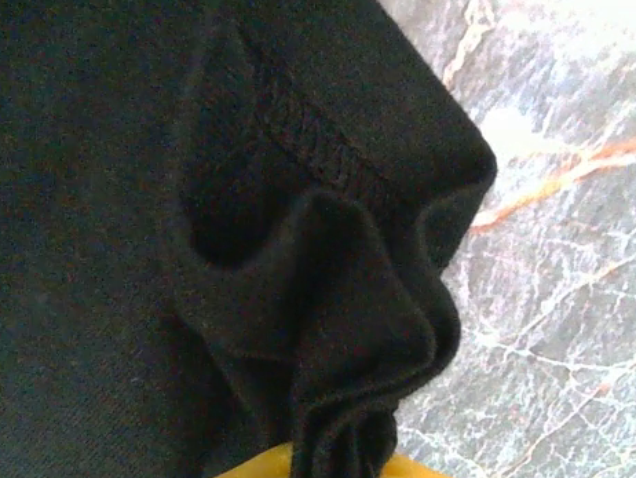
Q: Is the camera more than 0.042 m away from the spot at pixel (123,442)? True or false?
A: true
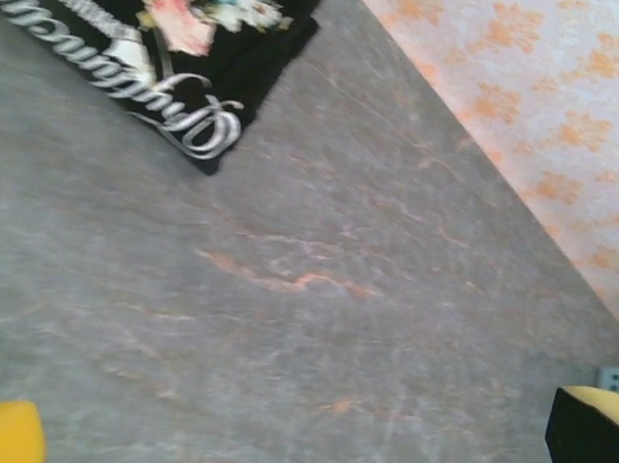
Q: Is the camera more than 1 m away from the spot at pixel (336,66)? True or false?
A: false
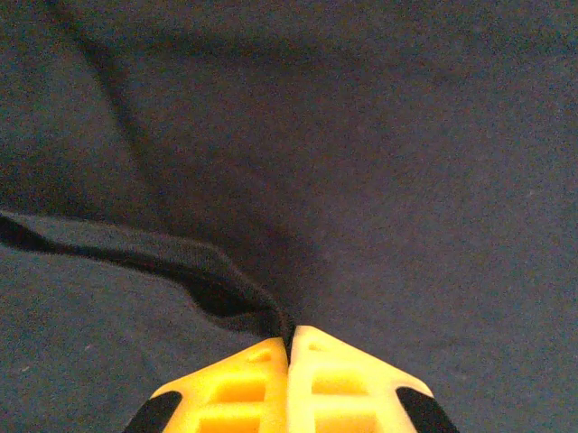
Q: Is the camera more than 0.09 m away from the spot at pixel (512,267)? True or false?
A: true
